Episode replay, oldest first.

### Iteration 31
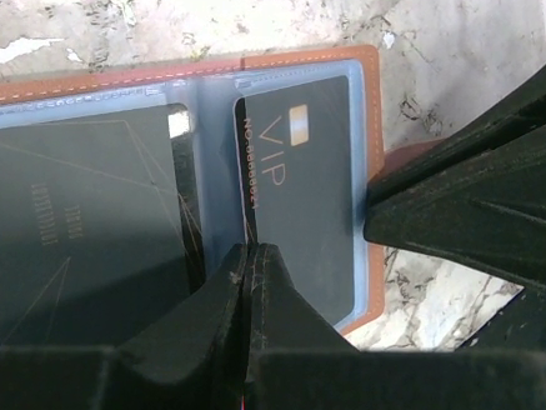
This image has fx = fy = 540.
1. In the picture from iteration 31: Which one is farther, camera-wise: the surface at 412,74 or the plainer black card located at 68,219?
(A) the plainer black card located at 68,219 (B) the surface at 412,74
B

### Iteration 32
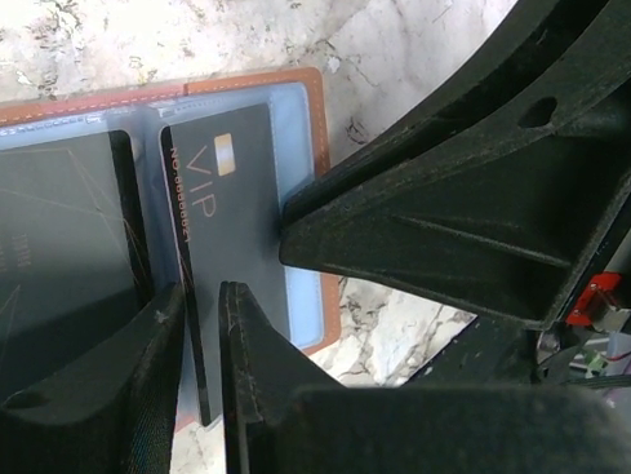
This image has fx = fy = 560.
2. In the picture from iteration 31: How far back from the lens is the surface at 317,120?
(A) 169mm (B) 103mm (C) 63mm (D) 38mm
A
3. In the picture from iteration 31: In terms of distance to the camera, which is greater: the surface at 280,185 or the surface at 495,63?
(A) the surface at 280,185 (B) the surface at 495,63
B

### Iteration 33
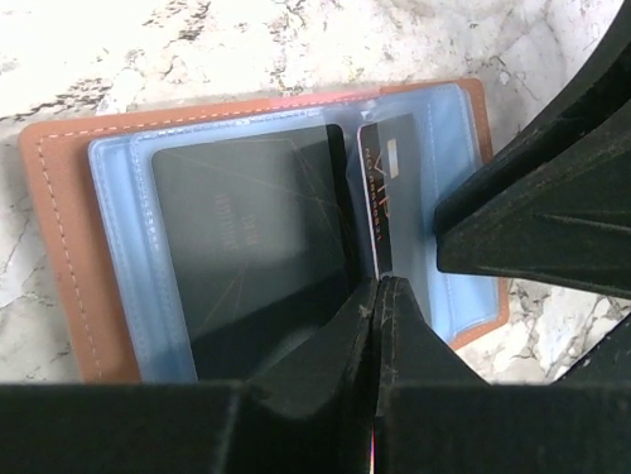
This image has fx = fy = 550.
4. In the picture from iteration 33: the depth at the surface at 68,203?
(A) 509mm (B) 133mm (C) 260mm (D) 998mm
B
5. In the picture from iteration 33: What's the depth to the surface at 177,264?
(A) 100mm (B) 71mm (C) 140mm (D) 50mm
C

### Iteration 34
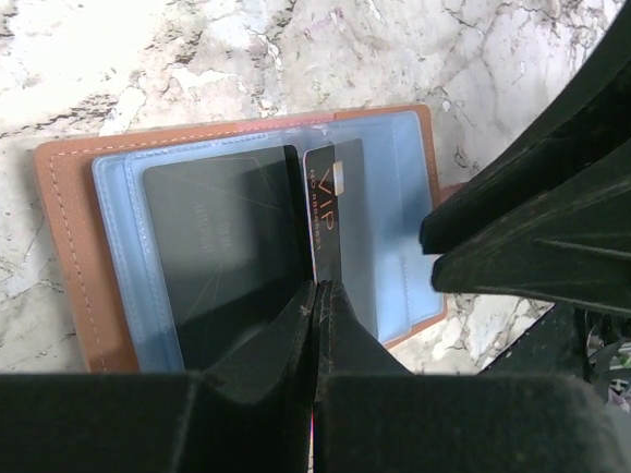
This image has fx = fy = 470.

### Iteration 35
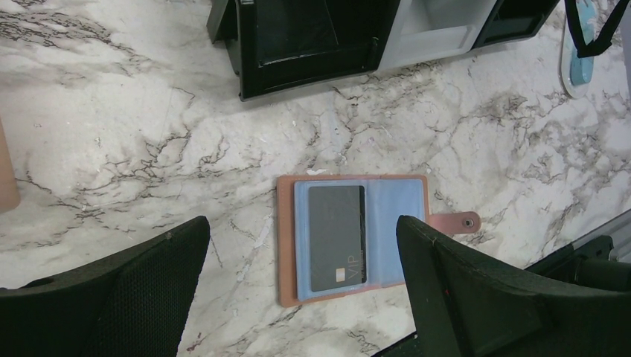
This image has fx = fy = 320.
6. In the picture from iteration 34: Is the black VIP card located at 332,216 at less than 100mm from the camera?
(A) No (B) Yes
A

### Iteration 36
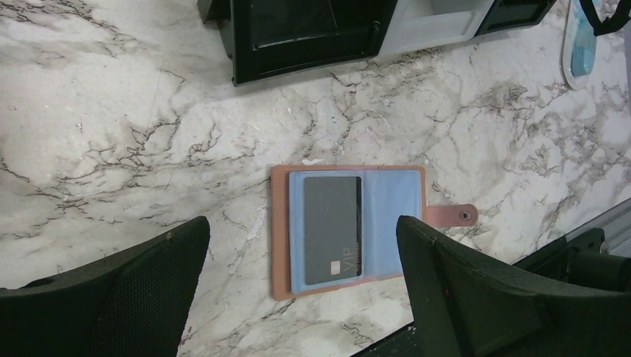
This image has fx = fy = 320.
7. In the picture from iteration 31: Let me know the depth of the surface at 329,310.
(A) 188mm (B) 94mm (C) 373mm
A
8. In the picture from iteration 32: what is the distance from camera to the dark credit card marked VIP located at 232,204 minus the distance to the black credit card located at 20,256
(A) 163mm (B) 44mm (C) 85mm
B
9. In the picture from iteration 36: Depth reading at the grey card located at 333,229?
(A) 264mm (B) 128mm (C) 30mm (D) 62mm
A
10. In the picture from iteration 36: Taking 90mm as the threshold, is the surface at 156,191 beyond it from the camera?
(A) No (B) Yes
B
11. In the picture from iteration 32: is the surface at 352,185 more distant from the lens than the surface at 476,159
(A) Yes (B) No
A
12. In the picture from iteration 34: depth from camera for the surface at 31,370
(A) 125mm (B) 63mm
A
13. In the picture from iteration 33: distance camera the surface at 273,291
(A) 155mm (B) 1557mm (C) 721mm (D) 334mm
A
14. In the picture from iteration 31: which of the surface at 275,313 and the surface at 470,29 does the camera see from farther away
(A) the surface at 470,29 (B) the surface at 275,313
A
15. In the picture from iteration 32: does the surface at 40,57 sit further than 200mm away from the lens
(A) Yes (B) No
B
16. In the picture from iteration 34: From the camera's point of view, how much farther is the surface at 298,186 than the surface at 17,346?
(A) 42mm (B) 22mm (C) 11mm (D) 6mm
A
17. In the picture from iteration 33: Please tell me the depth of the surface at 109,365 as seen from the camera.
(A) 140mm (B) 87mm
A
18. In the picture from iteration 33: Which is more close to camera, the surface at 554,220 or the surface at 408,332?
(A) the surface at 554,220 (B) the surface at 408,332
B
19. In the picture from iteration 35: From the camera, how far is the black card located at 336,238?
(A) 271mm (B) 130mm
A
